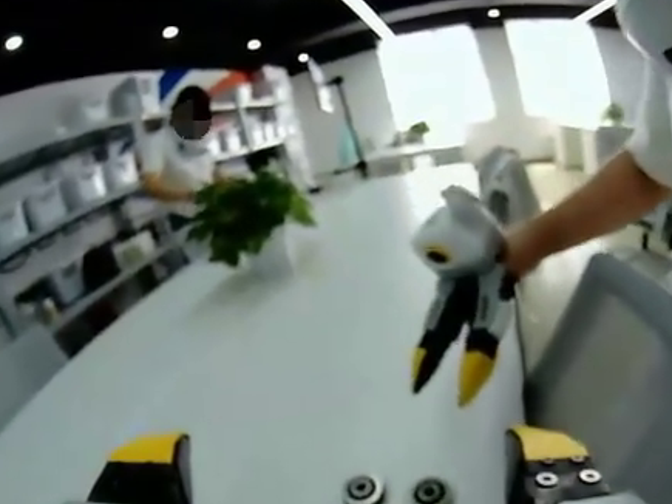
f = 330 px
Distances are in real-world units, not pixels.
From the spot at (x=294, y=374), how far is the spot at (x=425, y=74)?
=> 5.4 m
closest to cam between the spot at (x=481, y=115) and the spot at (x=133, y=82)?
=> The spot at (x=133, y=82)
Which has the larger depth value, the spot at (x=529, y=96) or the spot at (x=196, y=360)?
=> The spot at (x=529, y=96)
